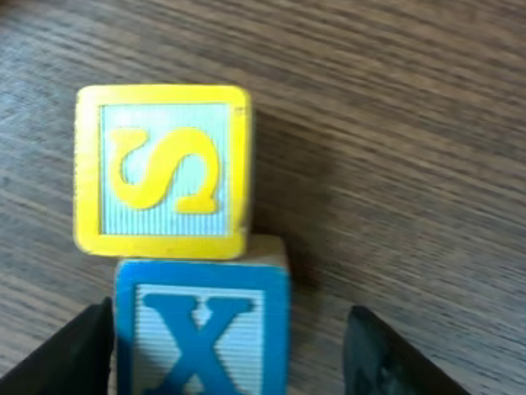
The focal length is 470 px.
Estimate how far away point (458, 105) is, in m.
0.11
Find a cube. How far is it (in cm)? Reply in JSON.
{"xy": [201, 309], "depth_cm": 8.0}
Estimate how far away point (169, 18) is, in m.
0.11
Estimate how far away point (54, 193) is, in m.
0.11
